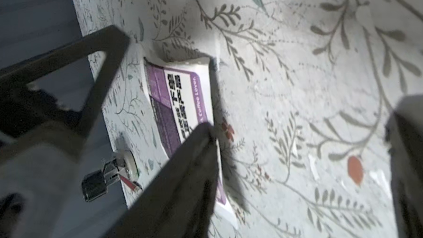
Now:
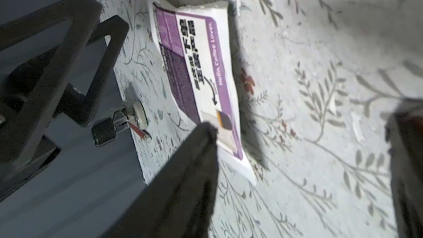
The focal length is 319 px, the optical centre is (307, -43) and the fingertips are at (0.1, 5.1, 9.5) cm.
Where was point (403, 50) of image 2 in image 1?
[338, 103]
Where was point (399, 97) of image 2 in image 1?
[339, 140]
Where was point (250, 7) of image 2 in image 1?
[227, 63]
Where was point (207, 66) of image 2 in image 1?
[192, 117]
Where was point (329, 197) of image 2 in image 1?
[298, 234]
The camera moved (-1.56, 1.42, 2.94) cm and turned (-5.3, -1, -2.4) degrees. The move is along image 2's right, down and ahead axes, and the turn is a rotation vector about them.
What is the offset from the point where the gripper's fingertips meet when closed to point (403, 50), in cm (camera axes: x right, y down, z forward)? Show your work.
Match in image 1: (338, 103)
Lens distortion: small
Corrected for the turn = (338, 103) rotated by (5.3, 1, 2.4) degrees = (337, 70)
Parallax in x = 337 - 403 = -66 px
Pixels from centre = 337 - 307 = 30 px
Depth = (focal length * move right - pixels from centre * move ahead) / parallax = (319 * (-1.56) - 30 * 2.94) / (-66) = (-497.64 - 88.2) / (-66) = -585.84 / (-66) = 8.9 cm
Right of the camera: about 2.7 cm
Down from the camera: about 2.4 cm
Offset = (right, down, depth) - fingertips = (2.7, 2.4, 8.9) - (0.1, 5.1, 9.5) = (2.6, -2.7, -0.6) cm
Would closing now pinch that exact spot? no
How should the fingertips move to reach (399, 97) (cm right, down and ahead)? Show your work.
Match in image 1: (339, 140)
Lens distortion: small
Corrected for the turn = (339, 140) rotated by (5.3, 1, 2.4) degrees = (336, 104)
Parallax in x = 336 - 399 = -63 px
Pixels from centre = 336 - 307 = 29 px
Depth = (focal length * move right - pixels from centre * move ahead) / parallax = (319 * (-1.56) - 29 * 2.94) / (-63) = (-497.64 - 85.26) / (-63) = -582.9 / (-63) = 9.3 cm
Right of the camera: about 2.7 cm
Down from the camera: about 3.8 cm
Offset = (right, down, depth) - fingertips = (2.7, 3.8, 9.3) - (0.1, 5.1, 9.5) = (2.6, -1.3, -0.2) cm
Would closing now pinch that exact spot? maybe
